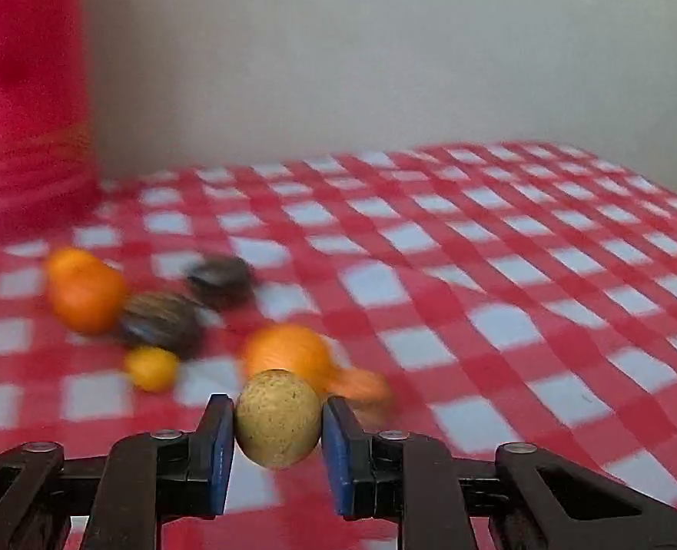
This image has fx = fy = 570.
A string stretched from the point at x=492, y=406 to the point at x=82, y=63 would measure 38.2 cm.
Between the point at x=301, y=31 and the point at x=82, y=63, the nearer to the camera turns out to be the point at x=82, y=63.
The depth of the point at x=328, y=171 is 54.4 cm.
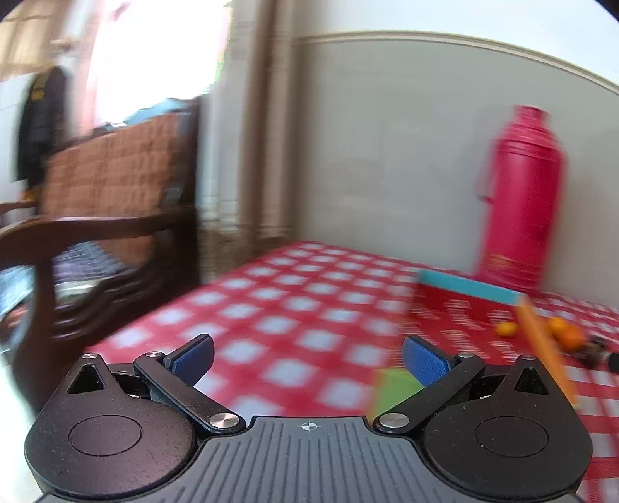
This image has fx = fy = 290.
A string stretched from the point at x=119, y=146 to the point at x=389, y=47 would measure 91.5 cm.
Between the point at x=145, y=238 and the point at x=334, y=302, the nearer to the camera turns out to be the point at x=334, y=302.
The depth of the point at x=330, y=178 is 66.5 cm.
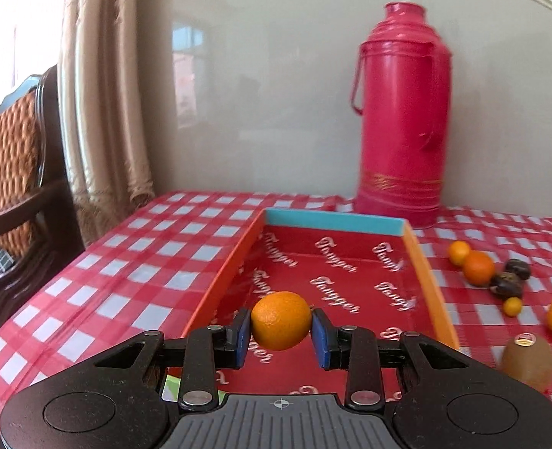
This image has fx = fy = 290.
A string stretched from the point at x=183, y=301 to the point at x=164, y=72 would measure 52.8 cm.
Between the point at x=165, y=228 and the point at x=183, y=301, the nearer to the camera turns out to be the point at x=183, y=301.
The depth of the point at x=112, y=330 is 22.3 cm.
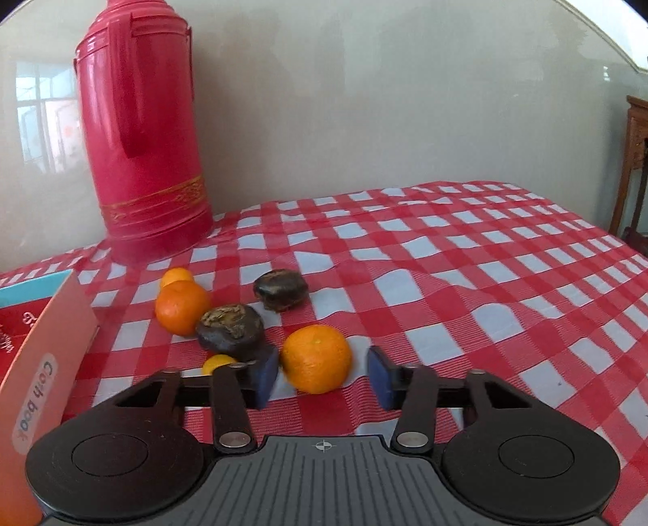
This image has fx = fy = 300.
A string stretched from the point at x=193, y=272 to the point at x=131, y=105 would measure 18.9 cm.
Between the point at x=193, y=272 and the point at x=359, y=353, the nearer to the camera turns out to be the point at x=359, y=353.
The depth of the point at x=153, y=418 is 6.2 cm.
